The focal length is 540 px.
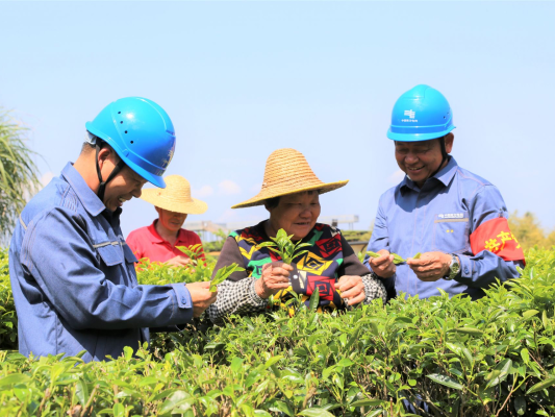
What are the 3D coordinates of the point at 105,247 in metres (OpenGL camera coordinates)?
(-0.84, -0.19, -2.66)

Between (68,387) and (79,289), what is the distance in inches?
25.2

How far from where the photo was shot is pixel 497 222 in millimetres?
3493

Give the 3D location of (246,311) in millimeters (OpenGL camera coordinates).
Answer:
(-182, -599, -3176)

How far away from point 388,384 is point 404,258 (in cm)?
159

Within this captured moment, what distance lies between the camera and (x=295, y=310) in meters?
3.13

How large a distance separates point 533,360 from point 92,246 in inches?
83.6

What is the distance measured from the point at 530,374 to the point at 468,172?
1762 millimetres

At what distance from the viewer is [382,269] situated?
3492 millimetres

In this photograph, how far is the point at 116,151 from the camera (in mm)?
2692

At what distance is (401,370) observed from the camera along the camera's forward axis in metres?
2.43

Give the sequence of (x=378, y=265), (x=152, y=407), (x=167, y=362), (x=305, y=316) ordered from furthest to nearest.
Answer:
(x=378, y=265)
(x=305, y=316)
(x=167, y=362)
(x=152, y=407)

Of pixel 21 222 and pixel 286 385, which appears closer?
pixel 286 385

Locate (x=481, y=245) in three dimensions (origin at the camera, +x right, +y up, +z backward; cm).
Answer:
(133, -24, -353)

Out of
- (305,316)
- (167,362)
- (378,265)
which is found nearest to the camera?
(167,362)

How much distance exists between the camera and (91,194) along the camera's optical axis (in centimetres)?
263

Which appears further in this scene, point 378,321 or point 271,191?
point 271,191

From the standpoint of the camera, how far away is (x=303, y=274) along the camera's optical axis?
340cm

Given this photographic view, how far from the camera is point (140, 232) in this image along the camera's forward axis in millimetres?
6568

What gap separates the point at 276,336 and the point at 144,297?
652 millimetres

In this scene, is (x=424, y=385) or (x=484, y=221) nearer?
(x=424, y=385)

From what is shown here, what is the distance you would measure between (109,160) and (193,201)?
4486 millimetres

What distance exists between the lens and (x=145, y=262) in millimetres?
5283
